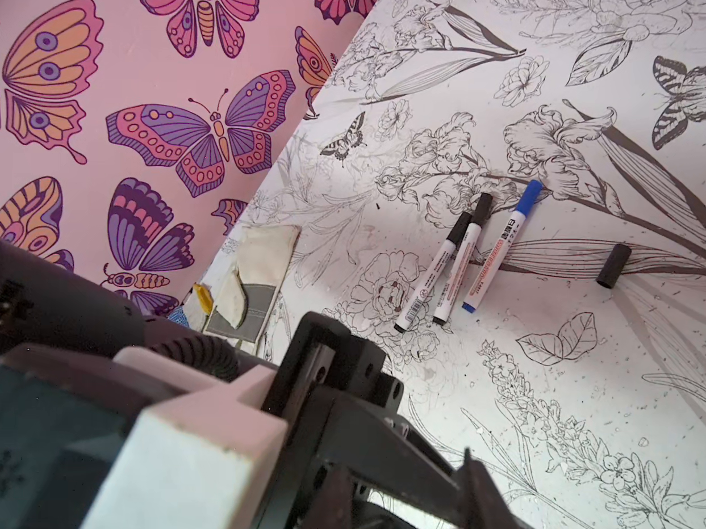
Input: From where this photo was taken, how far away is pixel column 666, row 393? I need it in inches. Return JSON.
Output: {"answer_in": 9.7}
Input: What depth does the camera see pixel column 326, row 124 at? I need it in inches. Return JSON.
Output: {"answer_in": 24.5}
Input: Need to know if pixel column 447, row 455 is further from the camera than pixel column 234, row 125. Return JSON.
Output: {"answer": false}
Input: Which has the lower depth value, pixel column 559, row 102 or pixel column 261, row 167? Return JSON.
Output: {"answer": "pixel column 559, row 102"}
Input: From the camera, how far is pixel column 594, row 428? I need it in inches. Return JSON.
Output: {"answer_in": 10.5}
